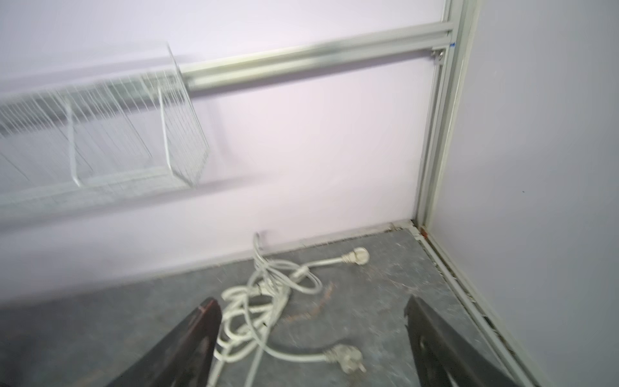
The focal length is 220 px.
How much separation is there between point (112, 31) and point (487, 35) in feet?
1.83

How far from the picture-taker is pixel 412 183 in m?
0.52

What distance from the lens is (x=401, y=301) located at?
40.8 cm

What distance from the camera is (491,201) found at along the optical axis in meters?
0.38

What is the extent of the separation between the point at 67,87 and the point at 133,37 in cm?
11.9

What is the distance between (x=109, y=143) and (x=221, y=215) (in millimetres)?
234

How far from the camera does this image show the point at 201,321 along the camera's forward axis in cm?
8.1

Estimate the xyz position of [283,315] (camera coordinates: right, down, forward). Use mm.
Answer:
(-52, 223, 409)

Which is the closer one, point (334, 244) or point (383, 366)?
point (383, 366)

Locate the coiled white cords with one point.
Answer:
(268, 295)

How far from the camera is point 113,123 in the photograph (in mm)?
372

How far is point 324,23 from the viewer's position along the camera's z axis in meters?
0.33

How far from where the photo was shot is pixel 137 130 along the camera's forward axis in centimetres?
38.7

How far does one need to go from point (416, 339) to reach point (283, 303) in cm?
36.5

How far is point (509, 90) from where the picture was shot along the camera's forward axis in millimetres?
326

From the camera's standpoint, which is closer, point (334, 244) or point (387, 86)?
point (387, 86)

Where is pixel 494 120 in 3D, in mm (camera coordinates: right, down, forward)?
(302, -103, 357)
